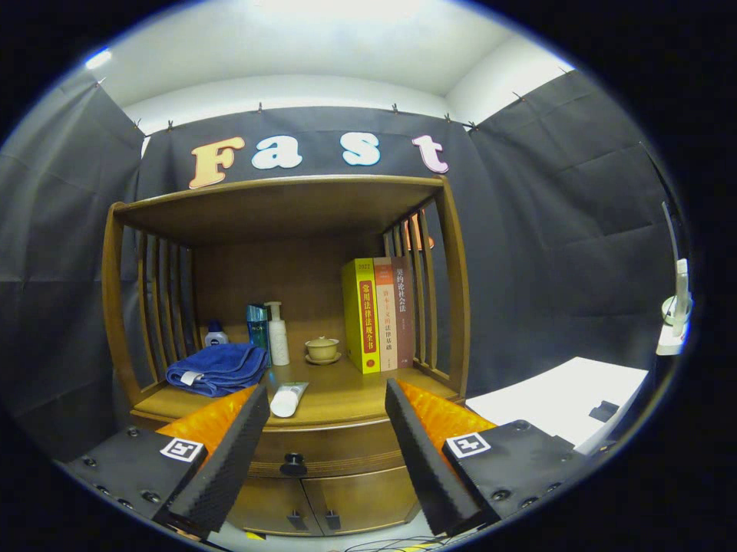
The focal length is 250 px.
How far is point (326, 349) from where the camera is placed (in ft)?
2.049

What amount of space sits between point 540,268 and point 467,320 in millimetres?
1278

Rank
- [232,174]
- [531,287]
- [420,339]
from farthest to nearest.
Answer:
[531,287], [232,174], [420,339]

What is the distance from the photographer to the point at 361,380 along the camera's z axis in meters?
0.504

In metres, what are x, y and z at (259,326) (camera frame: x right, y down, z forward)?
(-0.284, 0.155, 0.608)

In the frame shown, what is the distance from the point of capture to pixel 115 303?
10.51 inches

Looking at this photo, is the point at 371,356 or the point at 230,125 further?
the point at 230,125

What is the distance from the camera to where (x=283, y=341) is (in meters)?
0.645

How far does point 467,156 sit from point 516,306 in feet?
3.378

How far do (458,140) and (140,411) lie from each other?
6.373 ft

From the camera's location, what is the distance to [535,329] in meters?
1.217

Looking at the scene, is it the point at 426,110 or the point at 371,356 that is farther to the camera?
the point at 426,110

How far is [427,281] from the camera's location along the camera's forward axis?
520mm

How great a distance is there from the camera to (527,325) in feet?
3.962

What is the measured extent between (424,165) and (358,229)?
79.5cm

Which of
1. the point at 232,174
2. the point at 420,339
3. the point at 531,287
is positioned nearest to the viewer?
the point at 420,339

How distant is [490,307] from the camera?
1163 millimetres

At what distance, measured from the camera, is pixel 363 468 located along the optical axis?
30.2 cm

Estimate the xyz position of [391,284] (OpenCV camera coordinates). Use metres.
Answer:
(0.054, 0.021, 0.592)

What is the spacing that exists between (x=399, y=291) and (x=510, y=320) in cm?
94.6

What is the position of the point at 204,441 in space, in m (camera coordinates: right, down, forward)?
(-0.063, 0.077, 0.063)

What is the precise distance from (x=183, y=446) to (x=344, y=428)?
0.325 m

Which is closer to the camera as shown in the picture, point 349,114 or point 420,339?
point 420,339
